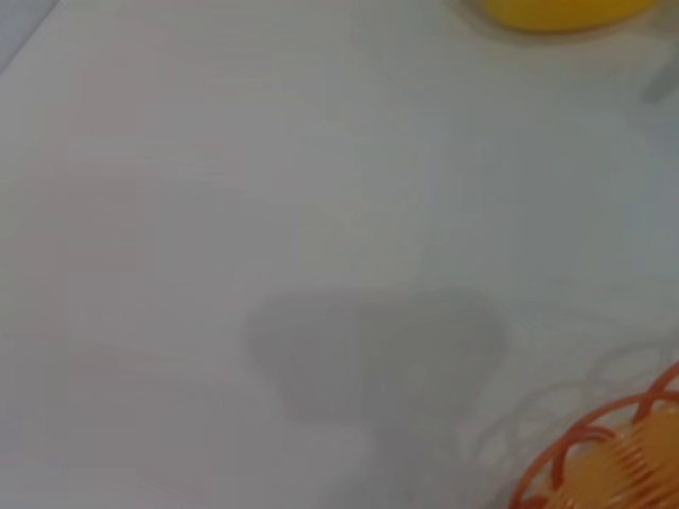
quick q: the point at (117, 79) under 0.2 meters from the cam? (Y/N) N.
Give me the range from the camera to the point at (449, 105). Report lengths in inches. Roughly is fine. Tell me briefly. The point at (449, 105) lies at roughly 14 inches from the camera.
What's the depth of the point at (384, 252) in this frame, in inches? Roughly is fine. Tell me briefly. The camera sees the point at (384, 252) at a depth of 12 inches.
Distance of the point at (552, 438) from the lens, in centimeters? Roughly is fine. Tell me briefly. The camera sees the point at (552, 438) at a depth of 25 centimeters.
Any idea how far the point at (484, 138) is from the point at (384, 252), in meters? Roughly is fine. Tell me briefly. Measured point to point, the point at (484, 138) and the point at (384, 252) are 0.08 meters apart.
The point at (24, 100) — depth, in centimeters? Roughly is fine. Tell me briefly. The z-distance from the camera to the point at (24, 100) is 40 centimeters.
